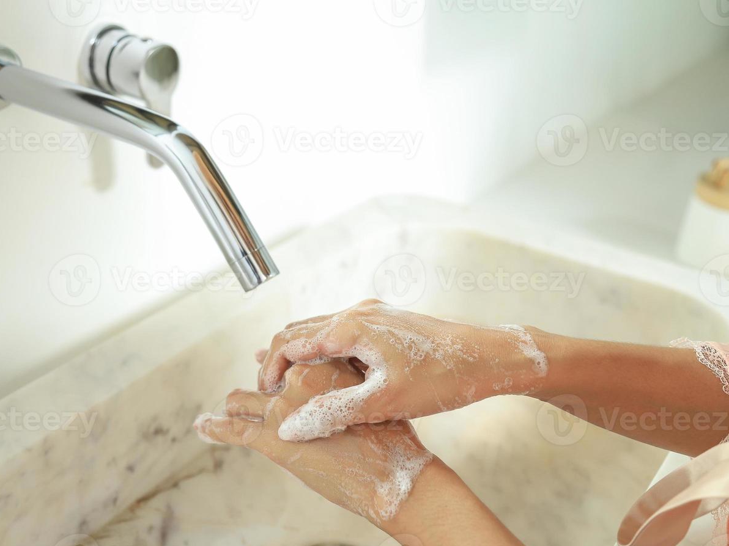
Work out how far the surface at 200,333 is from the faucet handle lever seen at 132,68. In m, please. around 0.22m
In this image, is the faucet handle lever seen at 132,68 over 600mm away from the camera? yes
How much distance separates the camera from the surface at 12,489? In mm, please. around 809mm
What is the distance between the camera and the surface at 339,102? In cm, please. around 115cm
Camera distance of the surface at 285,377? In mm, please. around 835mm
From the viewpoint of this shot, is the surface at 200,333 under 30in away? no
